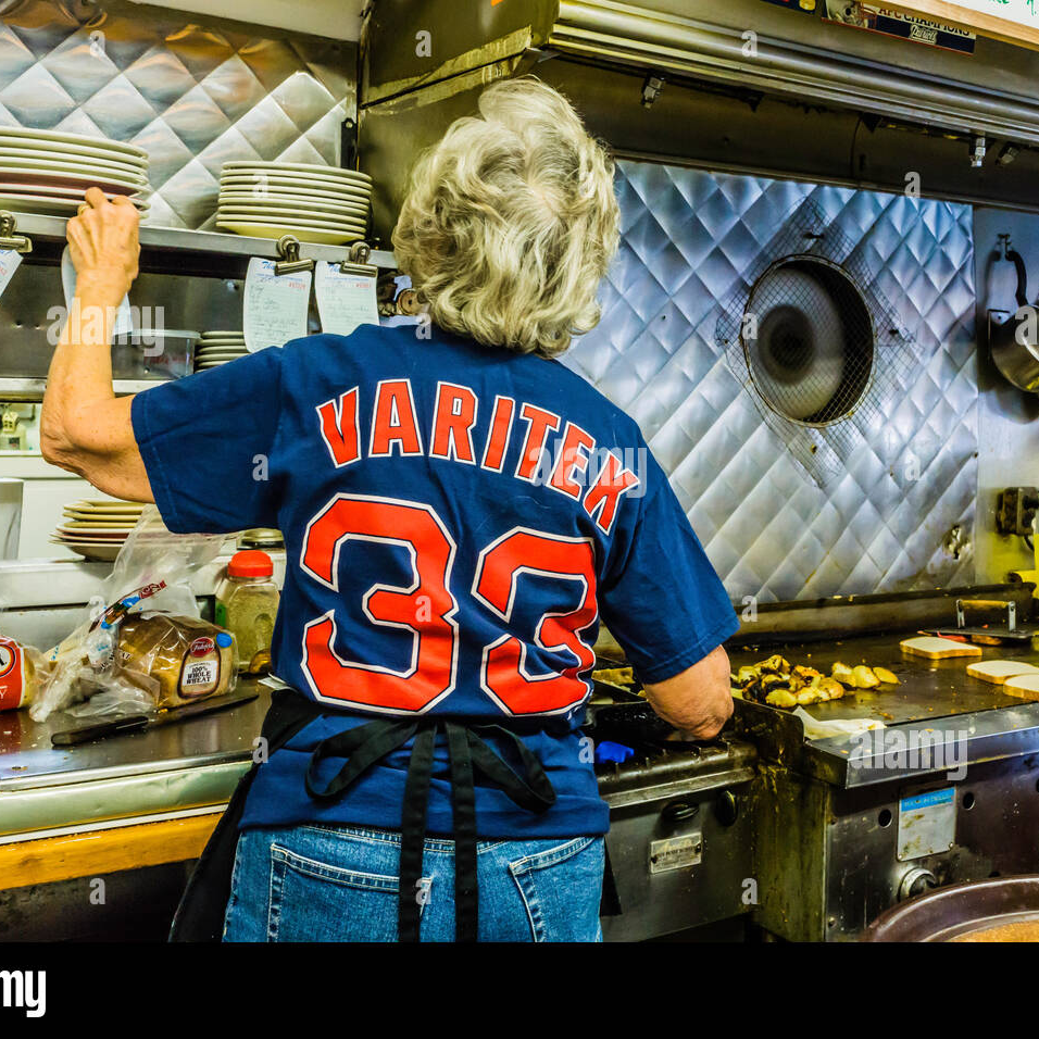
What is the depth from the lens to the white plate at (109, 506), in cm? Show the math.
Opposite edges: (64, 507), (143, 507)
True size parallel to the image plane ~ 15.9 cm
Size in pixels = 143 - 64 = 79 px
Focal length ~ 1080 px
Depth = focal length * true size / size in pixels = 1080 * 15.9 / 79 = 217.4 cm
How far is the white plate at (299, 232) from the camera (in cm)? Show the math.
Opposite edges: (216, 224), (362, 239)
True size parallel to the image plane ~ 29.0 cm
Size in pixels = sqrt((362 - 216)**2 + (239 - 224)**2) = 147 px
Depth = focal length * true size / size in pixels = 1080 * 29.0 / 147 = 213.1 cm
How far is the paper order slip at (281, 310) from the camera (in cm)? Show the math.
Opposite edges: (254, 257), (254, 352)
True size parallel to the image plane ~ 18.8 cm
Size in pixels = 352 - 257 = 95 px
Depth = focal length * true size / size in pixels = 1080 * 18.8 / 95 = 213.7 cm
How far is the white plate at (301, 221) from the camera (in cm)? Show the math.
Opposite edges: (218, 211), (367, 224)
True size parallel to the image plane ~ 29.4 cm
Size in pixels = sqrt((367 - 218)**2 + (224 - 211)**2) = 150 px
Depth = focal length * true size / size in pixels = 1080 * 29.4 / 150 = 211.7 cm
